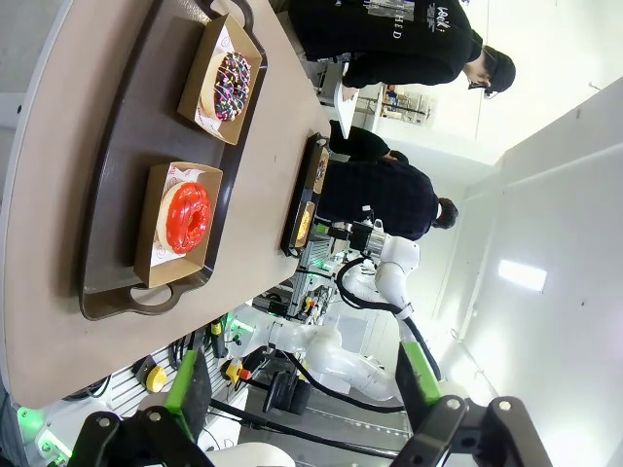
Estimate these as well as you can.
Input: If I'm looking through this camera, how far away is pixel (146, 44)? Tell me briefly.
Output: The distance from the camera to pixel (146, 44) is 0.29 m.
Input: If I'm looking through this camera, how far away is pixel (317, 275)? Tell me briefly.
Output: The distance from the camera to pixel (317, 275) is 2.87 m.
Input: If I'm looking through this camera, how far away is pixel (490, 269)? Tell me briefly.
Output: The distance from the camera to pixel (490, 269) is 3.96 m.
